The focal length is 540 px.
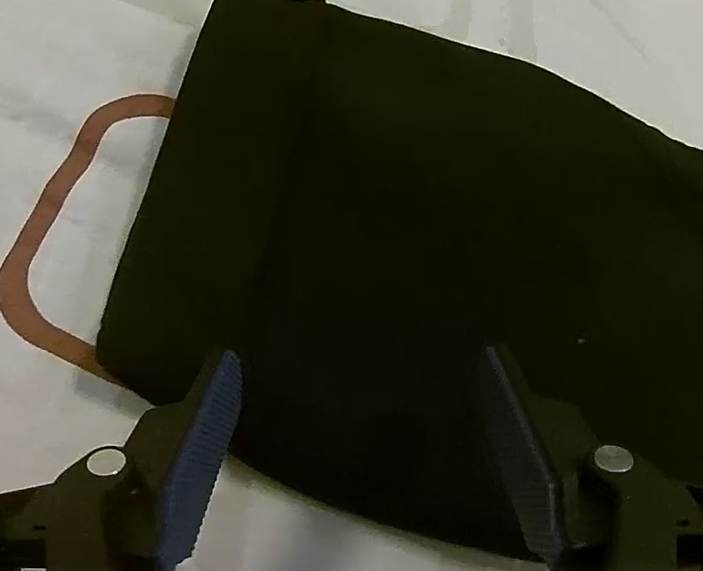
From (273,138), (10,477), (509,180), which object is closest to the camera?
(10,477)

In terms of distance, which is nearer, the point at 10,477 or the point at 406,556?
the point at 10,477

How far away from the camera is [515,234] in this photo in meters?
0.19

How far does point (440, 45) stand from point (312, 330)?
0.449 ft

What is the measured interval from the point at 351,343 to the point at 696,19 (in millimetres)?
515

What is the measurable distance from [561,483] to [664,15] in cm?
47.5

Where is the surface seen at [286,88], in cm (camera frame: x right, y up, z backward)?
(-2.3, 6.9, -17.9)

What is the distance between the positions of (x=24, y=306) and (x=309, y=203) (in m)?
0.10

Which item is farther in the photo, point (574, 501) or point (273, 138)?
point (273, 138)

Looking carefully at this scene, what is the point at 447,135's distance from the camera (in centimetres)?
19.2

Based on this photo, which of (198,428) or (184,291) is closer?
(198,428)

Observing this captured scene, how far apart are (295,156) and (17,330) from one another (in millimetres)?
105

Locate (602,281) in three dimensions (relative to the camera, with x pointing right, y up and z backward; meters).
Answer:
(0.100, 0.000, -0.198)

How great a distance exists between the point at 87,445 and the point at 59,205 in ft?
0.25

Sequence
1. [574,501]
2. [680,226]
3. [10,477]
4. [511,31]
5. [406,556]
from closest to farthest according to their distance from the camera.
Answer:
[574,501] < [10,477] < [406,556] < [680,226] < [511,31]

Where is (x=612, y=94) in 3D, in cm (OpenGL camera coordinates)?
(15.9, 11.2, -28.2)

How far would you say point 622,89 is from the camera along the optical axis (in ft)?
0.95

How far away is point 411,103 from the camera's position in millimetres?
193

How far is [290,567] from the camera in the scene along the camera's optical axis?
0.458 feet

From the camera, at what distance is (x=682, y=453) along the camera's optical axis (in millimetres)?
185

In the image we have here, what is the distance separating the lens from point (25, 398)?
0.13 m

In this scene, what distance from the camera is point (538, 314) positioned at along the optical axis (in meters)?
0.18

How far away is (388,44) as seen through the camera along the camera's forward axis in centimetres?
20.1
